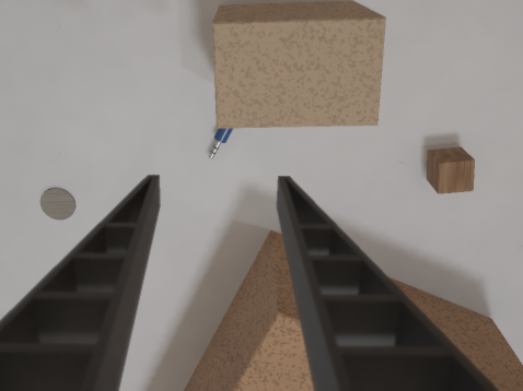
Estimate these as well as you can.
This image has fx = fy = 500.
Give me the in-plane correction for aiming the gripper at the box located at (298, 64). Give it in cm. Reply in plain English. Aiming the tool tip at the box located at (298, 64) without moving forward requires 4 cm right and 2 cm up.
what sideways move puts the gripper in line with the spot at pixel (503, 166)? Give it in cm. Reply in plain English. The side offset from the fingertips to the spot at pixel (503, 166) works out to 18 cm right.
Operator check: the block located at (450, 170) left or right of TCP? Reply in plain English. To line up with the block located at (450, 170), the gripper must shift right.
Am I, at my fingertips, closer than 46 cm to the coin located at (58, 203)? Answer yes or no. Yes.
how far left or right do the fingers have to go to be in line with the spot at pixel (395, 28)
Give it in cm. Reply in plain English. The left/right gap between the gripper fingers and the spot at pixel (395, 28) measures 10 cm right.
